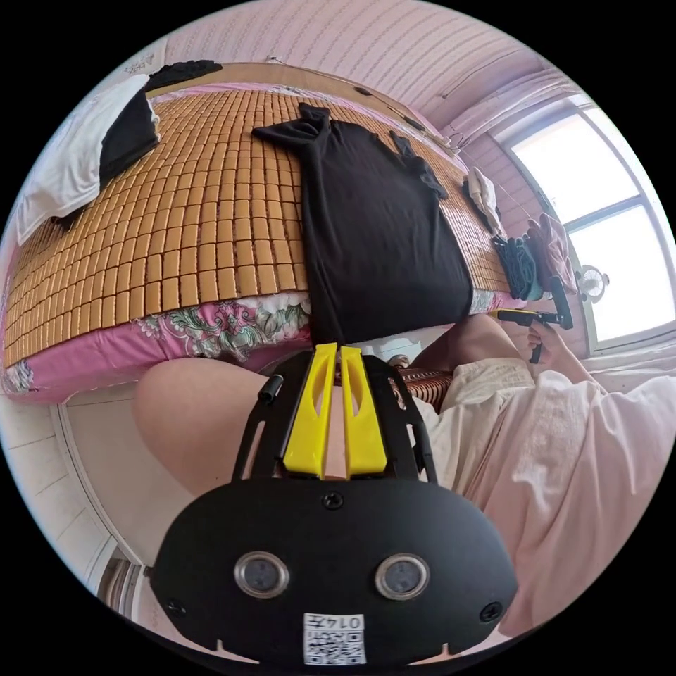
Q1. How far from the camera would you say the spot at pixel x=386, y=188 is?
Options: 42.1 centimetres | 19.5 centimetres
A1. 42.1 centimetres

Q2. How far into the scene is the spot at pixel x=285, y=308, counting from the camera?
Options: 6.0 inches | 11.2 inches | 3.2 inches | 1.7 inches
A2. 11.2 inches

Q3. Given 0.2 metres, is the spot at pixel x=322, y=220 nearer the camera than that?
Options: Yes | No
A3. No

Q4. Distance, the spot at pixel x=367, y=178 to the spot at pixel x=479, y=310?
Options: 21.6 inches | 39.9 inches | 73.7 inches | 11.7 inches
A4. 21.6 inches

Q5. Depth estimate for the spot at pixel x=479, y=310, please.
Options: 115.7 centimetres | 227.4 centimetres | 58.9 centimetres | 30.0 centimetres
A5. 58.9 centimetres

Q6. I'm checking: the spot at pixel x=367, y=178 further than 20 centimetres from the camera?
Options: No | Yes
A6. Yes

